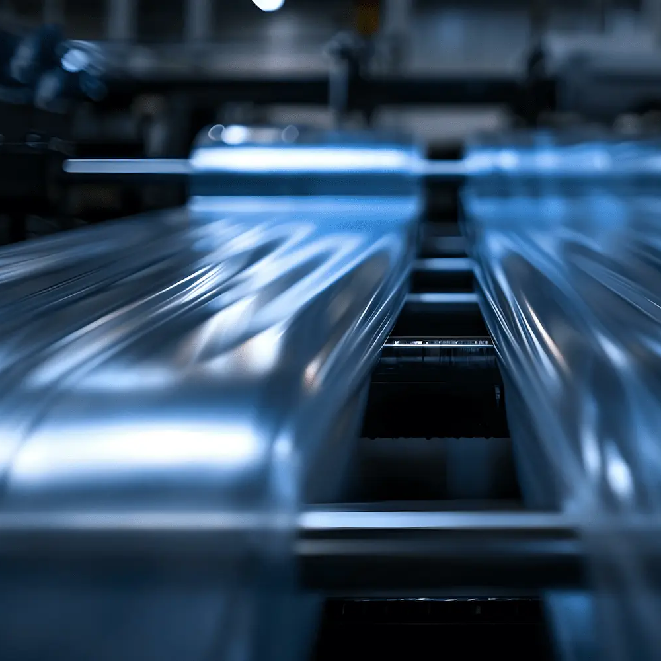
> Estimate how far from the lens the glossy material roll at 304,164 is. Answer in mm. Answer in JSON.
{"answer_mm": 1911}
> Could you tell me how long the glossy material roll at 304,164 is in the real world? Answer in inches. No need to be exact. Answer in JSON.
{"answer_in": 17}
